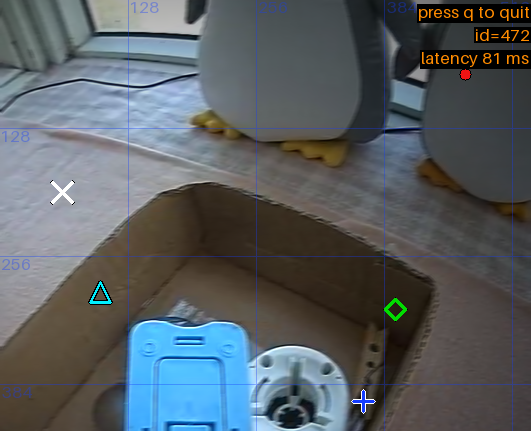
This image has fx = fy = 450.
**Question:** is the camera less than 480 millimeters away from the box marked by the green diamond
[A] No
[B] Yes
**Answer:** [B]

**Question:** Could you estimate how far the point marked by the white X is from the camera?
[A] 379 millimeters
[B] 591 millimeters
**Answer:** [A]

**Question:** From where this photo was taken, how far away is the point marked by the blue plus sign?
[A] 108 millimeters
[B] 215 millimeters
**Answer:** [B]

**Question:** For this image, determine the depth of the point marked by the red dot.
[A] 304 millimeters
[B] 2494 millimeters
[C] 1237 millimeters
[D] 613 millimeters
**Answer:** [A]

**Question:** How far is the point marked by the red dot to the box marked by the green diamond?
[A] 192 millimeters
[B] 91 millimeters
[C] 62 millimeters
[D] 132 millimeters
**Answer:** [A]

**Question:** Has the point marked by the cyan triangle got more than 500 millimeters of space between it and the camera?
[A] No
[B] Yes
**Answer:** [A]

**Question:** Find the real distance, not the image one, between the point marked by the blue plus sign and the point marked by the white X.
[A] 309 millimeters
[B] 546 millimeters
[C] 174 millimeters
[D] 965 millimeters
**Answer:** [A]

